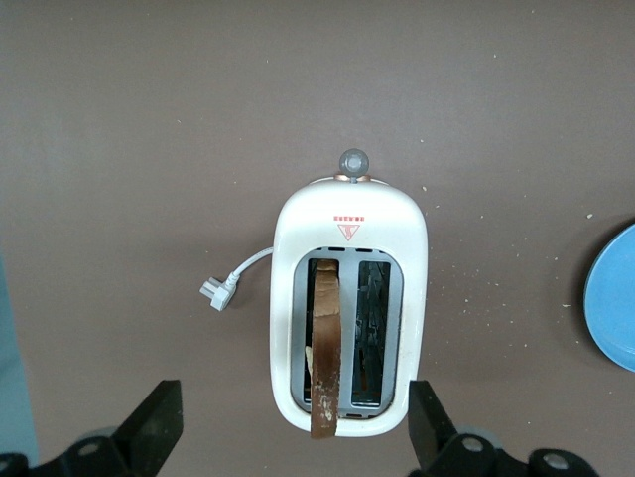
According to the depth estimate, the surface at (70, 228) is 483 mm from the camera.
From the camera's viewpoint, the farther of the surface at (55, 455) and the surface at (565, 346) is the surface at (55, 455).
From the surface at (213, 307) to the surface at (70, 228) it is 207 mm.
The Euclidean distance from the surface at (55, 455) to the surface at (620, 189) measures 818 mm.
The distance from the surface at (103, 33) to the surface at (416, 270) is 441 mm.
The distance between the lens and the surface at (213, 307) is 491 mm.
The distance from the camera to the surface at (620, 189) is 439 mm.
